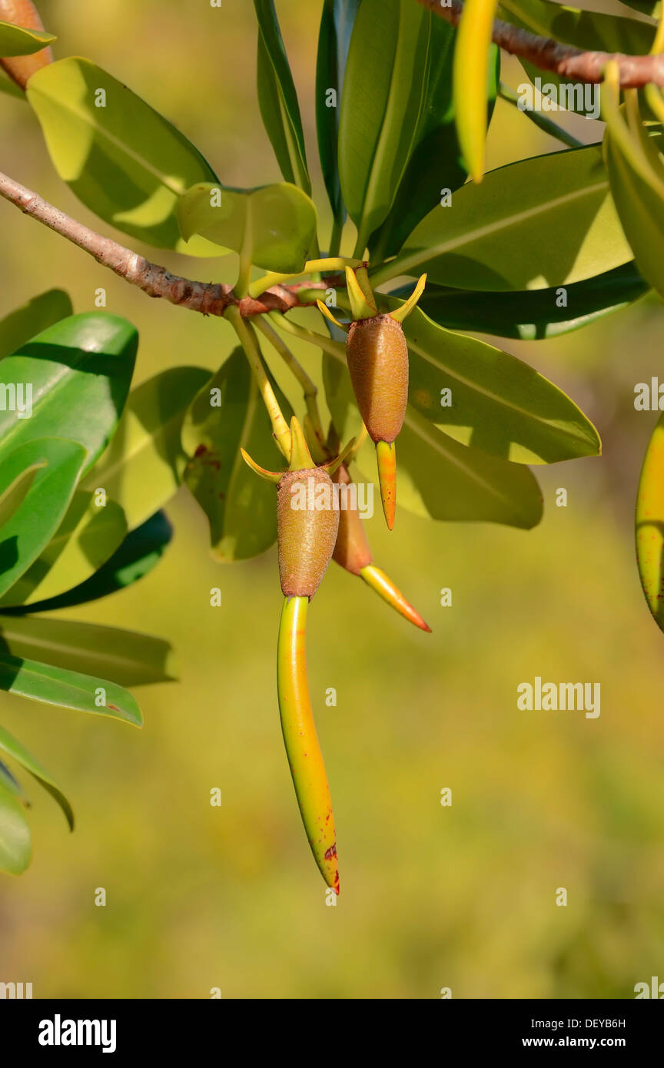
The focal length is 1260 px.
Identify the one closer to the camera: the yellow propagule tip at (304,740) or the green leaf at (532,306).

yellow propagule tip

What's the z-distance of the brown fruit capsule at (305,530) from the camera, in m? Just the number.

0.298

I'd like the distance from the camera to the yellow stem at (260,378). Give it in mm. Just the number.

327

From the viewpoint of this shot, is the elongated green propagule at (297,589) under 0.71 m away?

Yes.

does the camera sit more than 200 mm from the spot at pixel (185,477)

Yes.

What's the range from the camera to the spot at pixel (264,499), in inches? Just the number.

16.6

